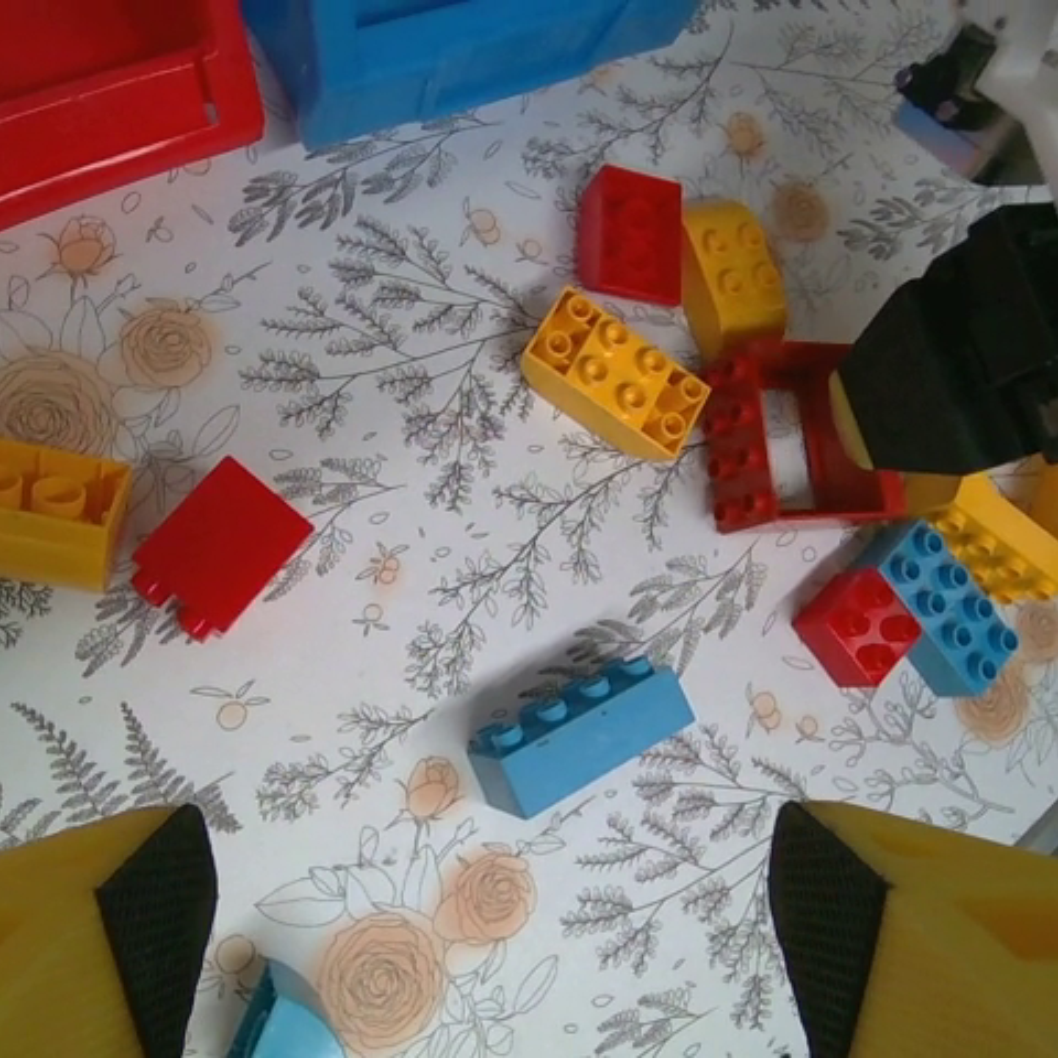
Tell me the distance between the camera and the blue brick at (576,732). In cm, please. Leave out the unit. 25
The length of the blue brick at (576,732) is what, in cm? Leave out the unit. 7
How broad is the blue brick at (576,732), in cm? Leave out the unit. 3
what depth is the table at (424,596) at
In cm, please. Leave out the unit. 28
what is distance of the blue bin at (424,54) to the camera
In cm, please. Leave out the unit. 25
